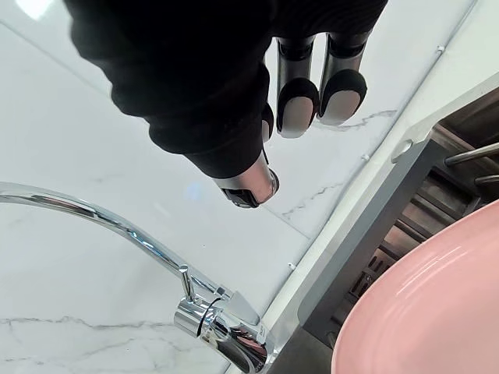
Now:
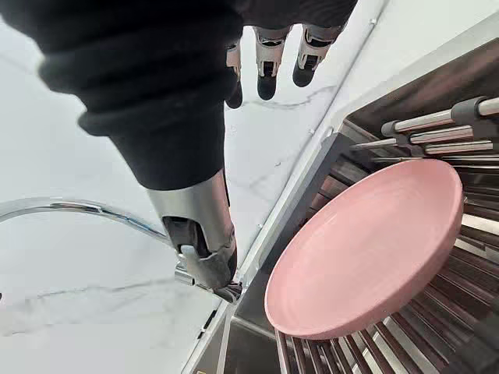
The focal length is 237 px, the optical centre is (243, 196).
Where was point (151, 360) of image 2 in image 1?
out of view
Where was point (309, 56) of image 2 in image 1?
moved
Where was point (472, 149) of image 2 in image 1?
out of view
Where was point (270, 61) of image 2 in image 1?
moved
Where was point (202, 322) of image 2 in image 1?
out of view
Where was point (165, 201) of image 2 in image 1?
moved
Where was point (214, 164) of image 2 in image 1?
on the gripper
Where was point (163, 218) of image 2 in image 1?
on the gripper
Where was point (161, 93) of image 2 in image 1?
on the gripper
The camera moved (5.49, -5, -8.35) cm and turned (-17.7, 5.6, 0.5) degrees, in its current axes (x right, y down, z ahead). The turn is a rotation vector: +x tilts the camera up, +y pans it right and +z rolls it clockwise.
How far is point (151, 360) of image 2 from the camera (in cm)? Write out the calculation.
Match in image 1: out of view, so can't triangulate
Depth by eye ≈ 47.1 cm
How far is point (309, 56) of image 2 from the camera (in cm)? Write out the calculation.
Match in image 1: it moved, so can't triangulate
Depth by eye ≈ 16.1 cm
